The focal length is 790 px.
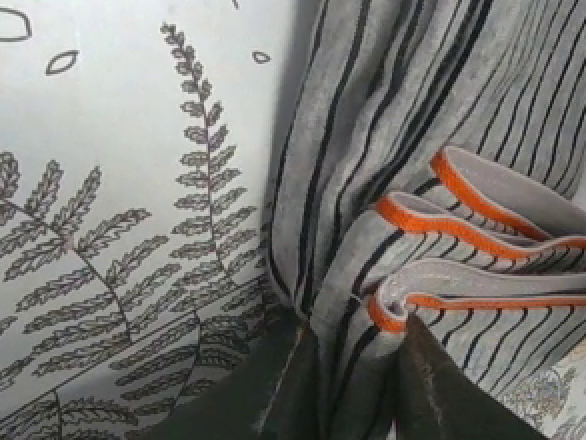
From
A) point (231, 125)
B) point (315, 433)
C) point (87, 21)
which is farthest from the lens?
point (315, 433)

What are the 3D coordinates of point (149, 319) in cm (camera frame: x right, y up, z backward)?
(-2.2, -1.6, -12.5)

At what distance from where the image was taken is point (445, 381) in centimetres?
10.5

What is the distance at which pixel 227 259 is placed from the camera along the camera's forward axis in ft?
0.429

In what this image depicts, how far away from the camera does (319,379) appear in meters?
0.136

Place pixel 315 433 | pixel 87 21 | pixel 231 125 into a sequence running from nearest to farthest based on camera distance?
pixel 87 21
pixel 231 125
pixel 315 433

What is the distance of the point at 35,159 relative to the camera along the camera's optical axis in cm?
10.1

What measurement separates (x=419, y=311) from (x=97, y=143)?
6.3 cm

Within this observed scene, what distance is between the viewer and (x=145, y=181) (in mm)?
114

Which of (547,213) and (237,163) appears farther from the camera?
(547,213)

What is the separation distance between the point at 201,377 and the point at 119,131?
51 millimetres

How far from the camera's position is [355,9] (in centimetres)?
11.8

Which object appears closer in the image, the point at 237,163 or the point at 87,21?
the point at 87,21

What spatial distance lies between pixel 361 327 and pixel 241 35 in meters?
0.052

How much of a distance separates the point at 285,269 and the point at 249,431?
0.168ft

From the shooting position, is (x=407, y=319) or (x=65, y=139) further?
(x=407, y=319)

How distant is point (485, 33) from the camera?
0.129m

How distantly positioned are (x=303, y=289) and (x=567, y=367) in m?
0.162

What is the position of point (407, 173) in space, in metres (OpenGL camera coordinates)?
(0.020, 0.008, -0.133)

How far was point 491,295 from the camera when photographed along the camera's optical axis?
0.146m

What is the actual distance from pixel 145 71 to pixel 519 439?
6.6cm

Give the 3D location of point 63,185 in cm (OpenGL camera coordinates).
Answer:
(-3.0, 0.5, -10.5)

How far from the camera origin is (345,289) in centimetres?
13.2
